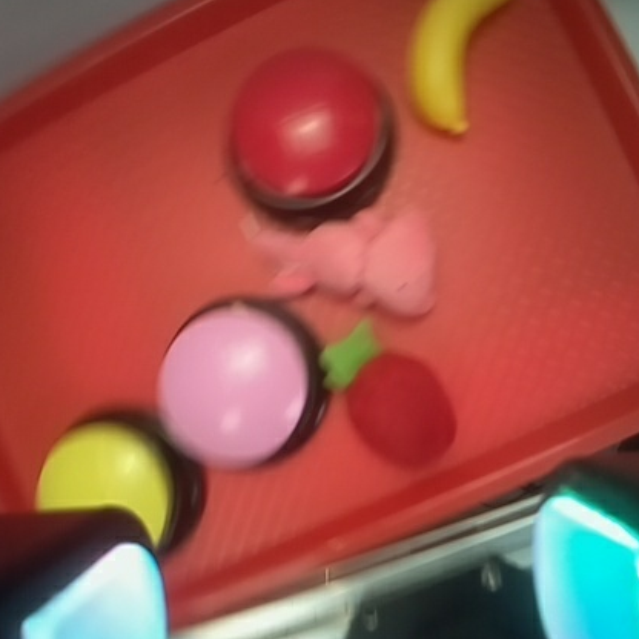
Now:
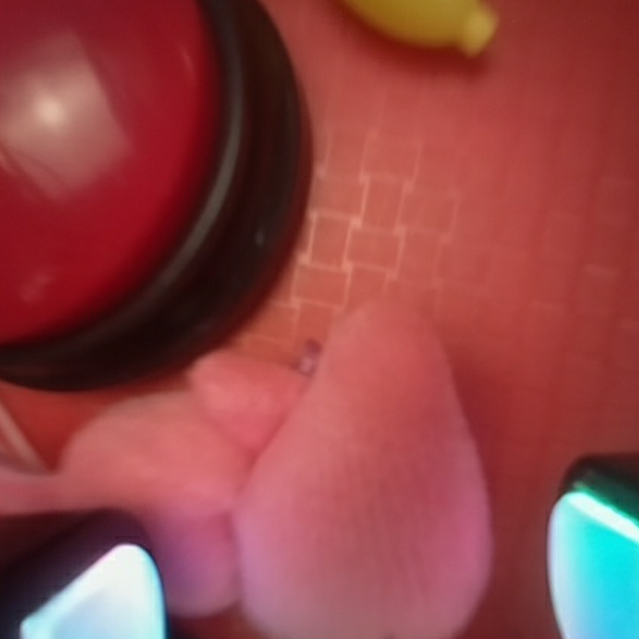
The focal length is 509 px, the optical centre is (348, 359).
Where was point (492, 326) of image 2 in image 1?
[448, 232]
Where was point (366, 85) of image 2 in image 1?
[417, 138]
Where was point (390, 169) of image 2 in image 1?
[421, 170]
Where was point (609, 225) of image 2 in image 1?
[496, 203]
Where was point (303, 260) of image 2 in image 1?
[384, 197]
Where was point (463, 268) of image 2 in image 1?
[441, 209]
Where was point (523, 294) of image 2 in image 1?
[461, 222]
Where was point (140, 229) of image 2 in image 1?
[344, 172]
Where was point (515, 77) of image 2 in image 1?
[471, 145]
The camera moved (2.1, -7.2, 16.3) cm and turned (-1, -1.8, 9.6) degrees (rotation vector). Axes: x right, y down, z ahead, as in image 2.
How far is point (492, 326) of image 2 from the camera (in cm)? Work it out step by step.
Match in image 1: (448, 232)
Lens distortion: small
Without the rotation = (448, 232) rotated by (1, 1.8, -9.6) degrees = (442, 205)
Disparity in y = 205 - 326 = -121 px
Pixels from centre = 205 - 359 = -154 px
Depth = (focal length * move down - pixels from centre * move ahead) / disparity = (509 * (-7.2) - (-154) * 16.3) / (-121) = (-3664.8 - (-2510.2)) / (-121) = -1154.6 / (-121) = 9.5 cm
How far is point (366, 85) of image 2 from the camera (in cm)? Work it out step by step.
Match in image 1: (417, 138)
Lens distortion: small
Without the rotation = (417, 138) rotated by (1, 1.8, -9.6) degrees = (395, 117)
Disparity in y = 117 - 85 = 32 px
Pixels from centre = 117 - 359 = -242 px
Depth = (focal length * move down - pixels from centre * move ahead) / disparity = (509 * (-7.2) - (-242) * 16.3) / 32 = (-3664.8 - (-3944.6)) / 32 = 279.8 / 32 = 8.7 cm
